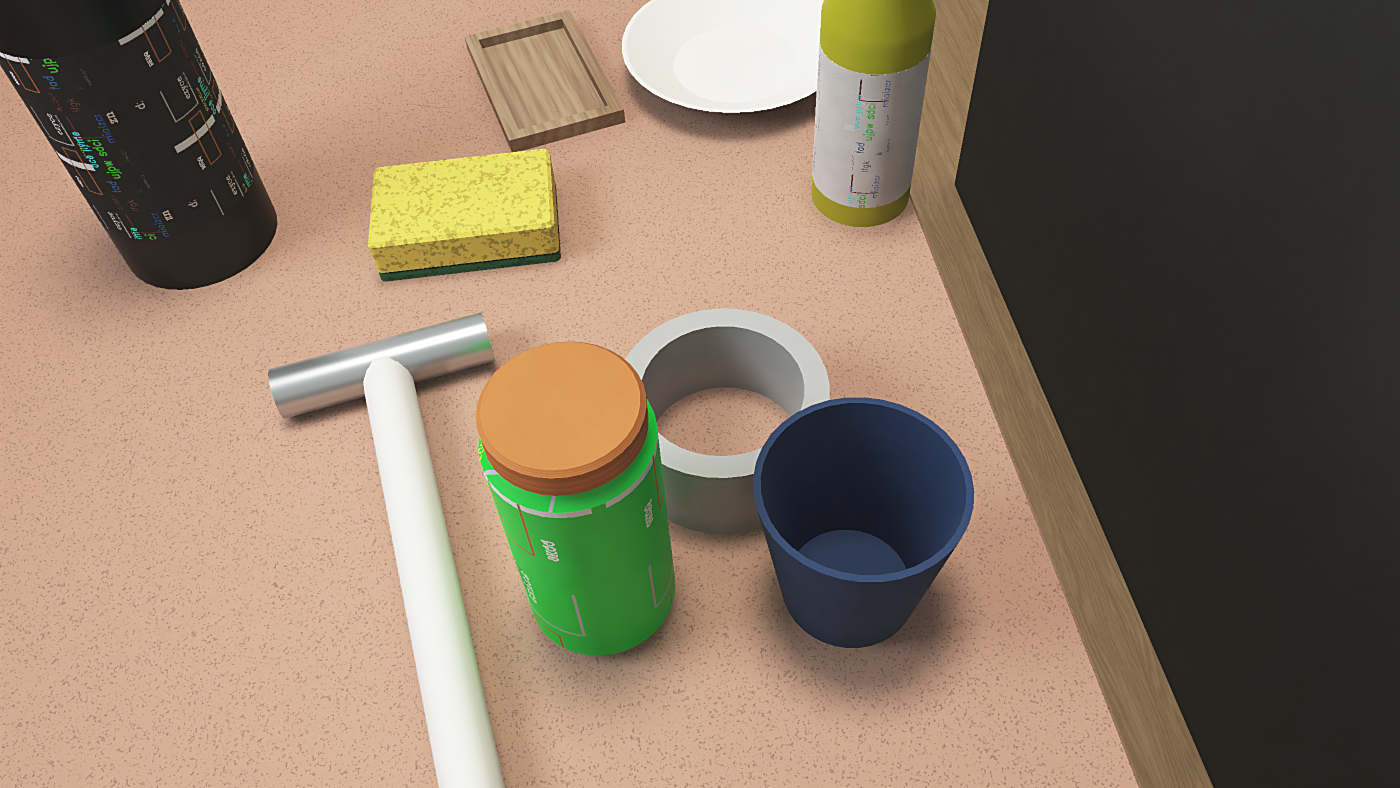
- true distance the spot at <538, 600> to the tray near <543, 81> (m): 0.403
- point-to-point distance the plate near <725, 52>–the sponge near <464, 215> (m): 0.233
- depth to the sponge near <464, 215> (m): 0.618
- lens-to-plate near <725, 52> distance (m): 0.742
